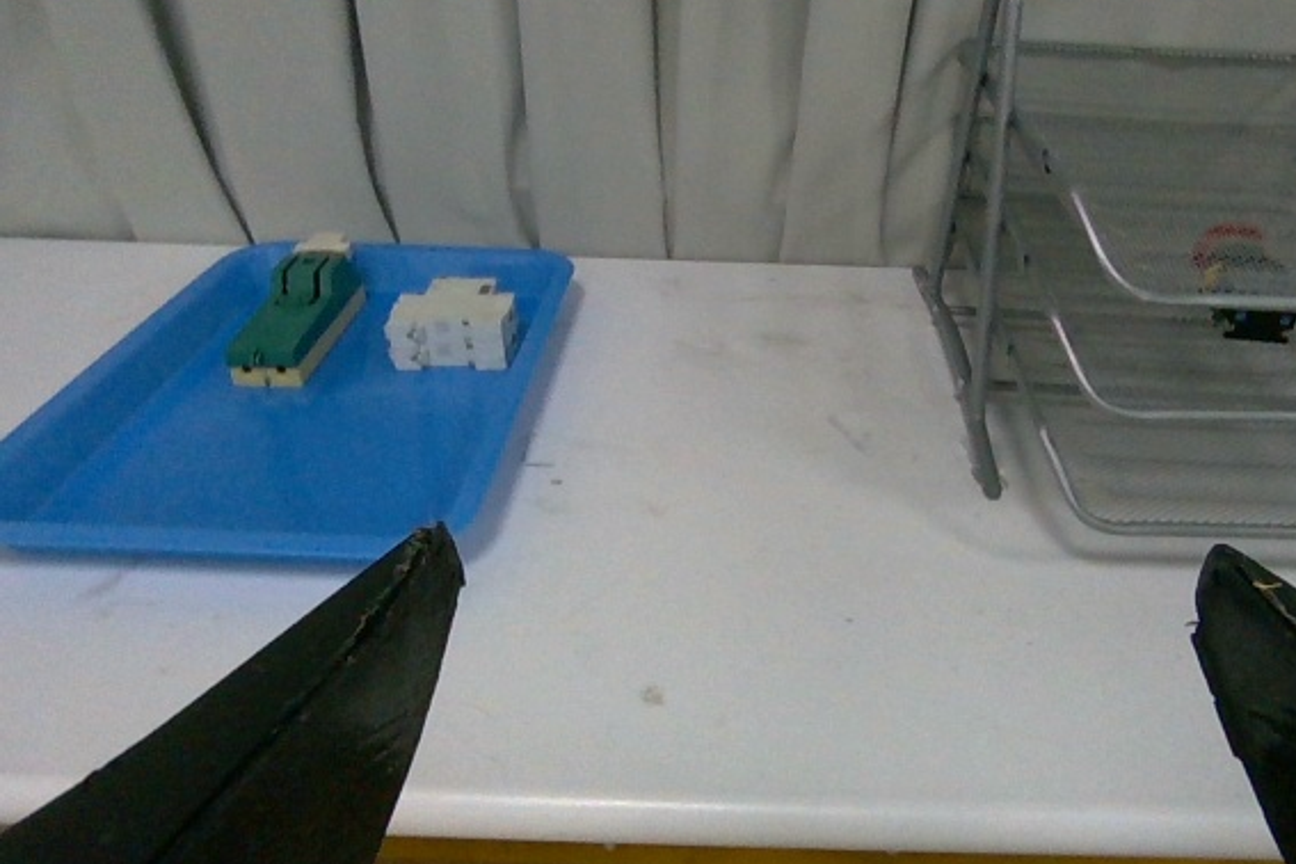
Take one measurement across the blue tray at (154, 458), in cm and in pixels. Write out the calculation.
True size ≈ 26.5 cm
Opposite edges: (51, 402), (524, 402)
Size in the image = 524 − 51 = 473 px
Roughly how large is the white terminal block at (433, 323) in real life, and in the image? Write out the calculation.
True size ≈ 8.3 cm
Opposite edges: (387, 323), (515, 323)
Size in the image = 515 − 387 = 128 px
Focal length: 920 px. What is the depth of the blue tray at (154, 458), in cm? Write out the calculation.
Depth = focal length × true size ÷ size in the image = 920 × 26.5 ÷ 473 = 51.5 cm
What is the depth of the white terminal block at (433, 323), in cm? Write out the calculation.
Depth = focal length × true size ÷ size in the image = 920 × 8.3 ÷ 128 = 59.7 cm
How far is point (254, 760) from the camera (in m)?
0.066
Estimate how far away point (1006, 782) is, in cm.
35.8
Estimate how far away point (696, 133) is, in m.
0.671
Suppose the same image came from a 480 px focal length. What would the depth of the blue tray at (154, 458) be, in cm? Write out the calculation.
Depth = focal length × true size ÷ size in the image = 480 × 26.5 ÷ 473 = 26.9 cm
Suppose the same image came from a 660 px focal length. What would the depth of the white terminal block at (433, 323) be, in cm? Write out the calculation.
Depth = focal length × true size ÷ size in the image = 660 × 8.3 ÷ 128 = 42.8 cm
